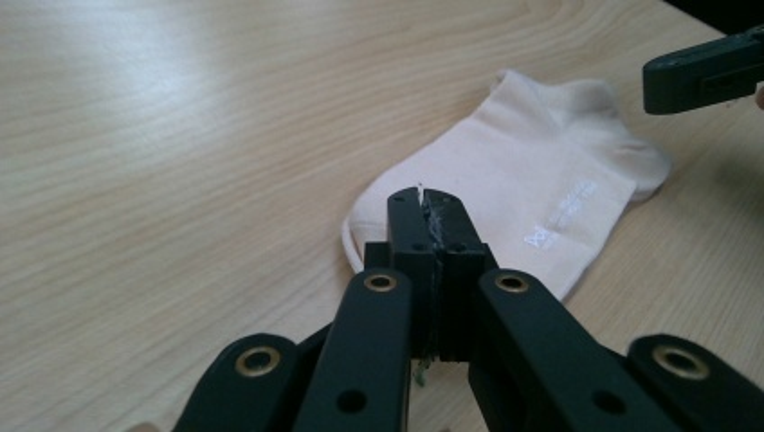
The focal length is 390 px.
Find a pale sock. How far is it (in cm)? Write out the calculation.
Location: (530, 189)
Edges: (444, 135), (574, 286)
Apparent size = √((574 - 444)² + (286 - 135)²) = 199 px
Actual size ≈ 8.6 cm
Depth = focal length · actual size / apparent size = 390 · 8.6 / 199 = 16.9 cm
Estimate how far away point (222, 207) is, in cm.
14.0
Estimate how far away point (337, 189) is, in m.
0.16
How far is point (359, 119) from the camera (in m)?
0.19
